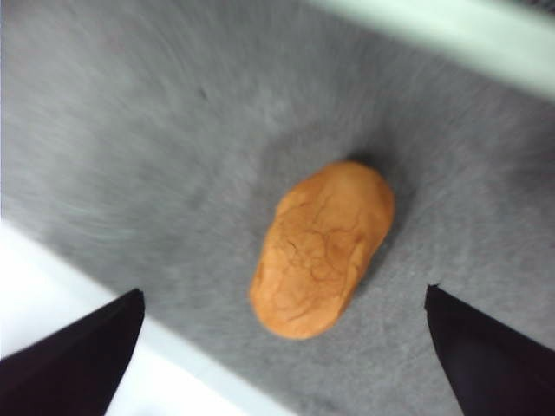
the potato grasp width (centimeters) = 4.7
length of the potato (centimeters) = 8.7
the potato distance from lens (centimeters) = 17.1
